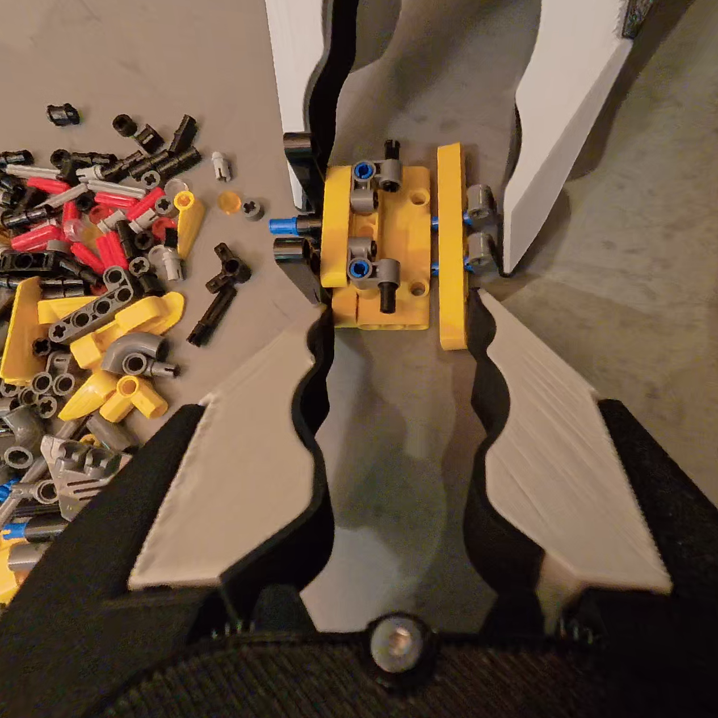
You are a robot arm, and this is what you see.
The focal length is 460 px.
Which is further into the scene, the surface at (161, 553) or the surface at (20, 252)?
The surface at (20, 252) lies farther out.
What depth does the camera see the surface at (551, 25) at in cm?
The surface at (551, 25) sits about 10.1 cm away.
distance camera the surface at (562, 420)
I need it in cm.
The depth is 8.6 cm.
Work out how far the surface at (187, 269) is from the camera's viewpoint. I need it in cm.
Looks like 17.1 cm.
